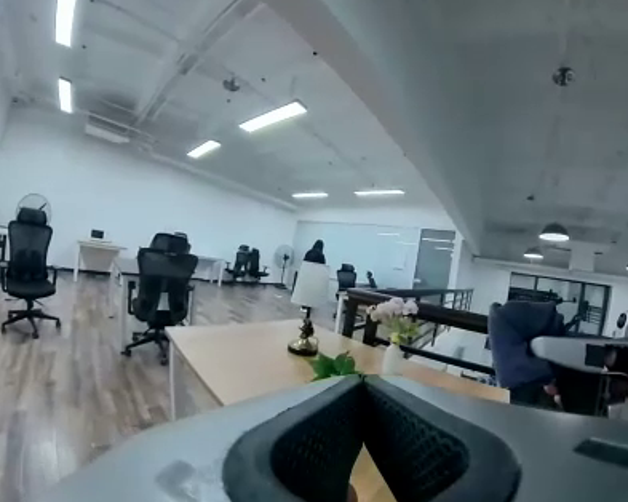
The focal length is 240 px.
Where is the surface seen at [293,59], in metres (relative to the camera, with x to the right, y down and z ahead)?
(-0.337, -2.397, 2.630)

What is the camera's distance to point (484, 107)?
2.259 metres

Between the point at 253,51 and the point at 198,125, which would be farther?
the point at 198,125

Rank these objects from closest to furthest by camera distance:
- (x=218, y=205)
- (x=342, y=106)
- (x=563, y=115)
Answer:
(x=563, y=115)
(x=342, y=106)
(x=218, y=205)

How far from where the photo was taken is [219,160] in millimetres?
5506

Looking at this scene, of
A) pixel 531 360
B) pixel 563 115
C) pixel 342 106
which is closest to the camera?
pixel 531 360

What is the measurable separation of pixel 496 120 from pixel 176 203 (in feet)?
19.908

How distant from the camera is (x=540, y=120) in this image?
6.592ft

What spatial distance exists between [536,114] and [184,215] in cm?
649.7

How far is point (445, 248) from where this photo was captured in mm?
4746

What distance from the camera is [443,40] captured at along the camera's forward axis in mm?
1623

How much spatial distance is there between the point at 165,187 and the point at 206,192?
934 mm

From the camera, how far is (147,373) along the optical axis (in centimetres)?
173.5

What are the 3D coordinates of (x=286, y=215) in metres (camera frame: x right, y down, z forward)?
(-0.737, -0.964, 6.505)

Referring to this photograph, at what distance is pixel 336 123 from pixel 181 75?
2.540 m

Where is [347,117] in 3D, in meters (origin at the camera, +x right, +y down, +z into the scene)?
(0.499, -2.213, 3.686)

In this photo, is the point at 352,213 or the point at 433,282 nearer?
the point at 433,282

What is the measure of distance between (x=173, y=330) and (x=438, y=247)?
511.1 centimetres

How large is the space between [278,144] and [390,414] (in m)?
5.452

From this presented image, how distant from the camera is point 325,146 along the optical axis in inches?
186.03

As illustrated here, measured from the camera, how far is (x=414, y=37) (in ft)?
4.315

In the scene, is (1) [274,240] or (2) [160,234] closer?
(2) [160,234]

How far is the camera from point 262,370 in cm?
74.5
